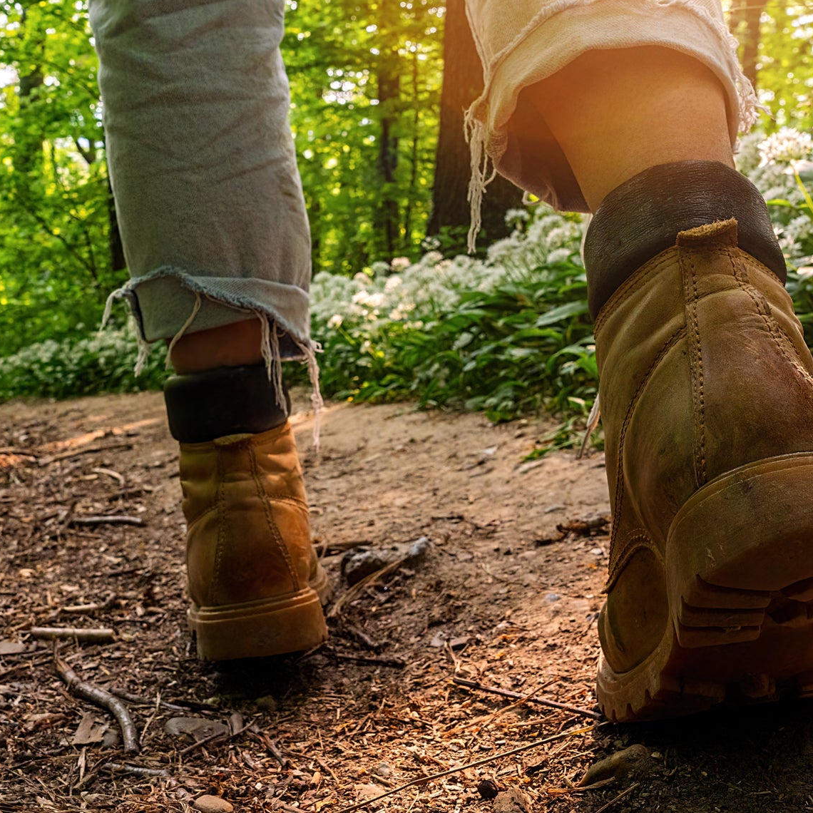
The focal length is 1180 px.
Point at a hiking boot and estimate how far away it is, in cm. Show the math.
Position in the image: (729, 467)
Edges: (665, 167), (776, 698)
Size in the image = √((776 − 665)² + (698 − 167)²) = 542 px
Actual size ≈ 23.1 cm
Distance = focal length × actual size / size in the image = 1180 × 23.1 / 542 = 50.3 cm
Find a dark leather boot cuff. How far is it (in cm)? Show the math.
Position in the image: (672, 216)
Edges: (584, 246), (759, 197)
Size in the image = √((759 − 584)² + (246 − 197)²) = 182 px
Actual size ≈ 8.3 cm
Distance = focal length × actual size / size in the image = 1180 × 8.3 / 182 = 53.8 cm
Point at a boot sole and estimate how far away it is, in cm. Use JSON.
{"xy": [779, 587], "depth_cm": 45.5}
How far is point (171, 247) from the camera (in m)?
0.704
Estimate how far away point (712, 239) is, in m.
0.520
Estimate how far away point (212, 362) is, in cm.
72.5
